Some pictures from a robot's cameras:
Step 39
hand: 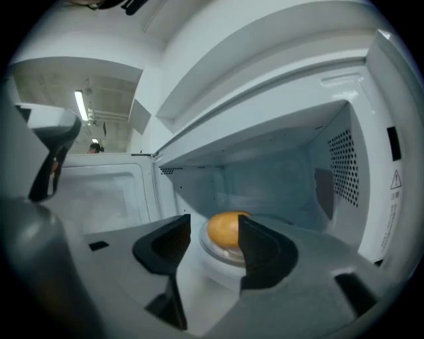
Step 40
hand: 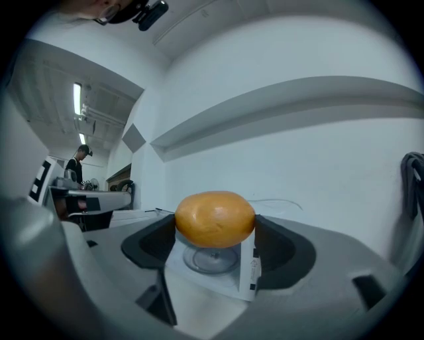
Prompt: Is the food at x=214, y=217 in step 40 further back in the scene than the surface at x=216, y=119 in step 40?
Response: no

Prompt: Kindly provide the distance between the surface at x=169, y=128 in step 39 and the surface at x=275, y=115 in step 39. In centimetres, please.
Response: 85.5 centimetres

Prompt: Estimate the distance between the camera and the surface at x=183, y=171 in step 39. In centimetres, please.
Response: 25.8 centimetres

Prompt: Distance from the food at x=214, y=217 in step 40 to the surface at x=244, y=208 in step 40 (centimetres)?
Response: 2.8 centimetres

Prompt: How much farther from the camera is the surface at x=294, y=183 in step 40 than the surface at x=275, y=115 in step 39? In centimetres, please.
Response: 30.8 centimetres

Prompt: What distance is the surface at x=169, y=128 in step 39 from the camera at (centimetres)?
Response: 76.4 centimetres

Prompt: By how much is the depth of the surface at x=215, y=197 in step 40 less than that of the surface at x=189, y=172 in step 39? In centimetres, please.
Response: 18.9 centimetres

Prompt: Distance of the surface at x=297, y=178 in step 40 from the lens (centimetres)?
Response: 37.0 centimetres

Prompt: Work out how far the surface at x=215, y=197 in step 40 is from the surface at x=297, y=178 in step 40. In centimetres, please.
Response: 47.1 centimetres

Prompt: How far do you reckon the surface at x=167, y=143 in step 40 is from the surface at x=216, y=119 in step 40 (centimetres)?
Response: 50.8 centimetres

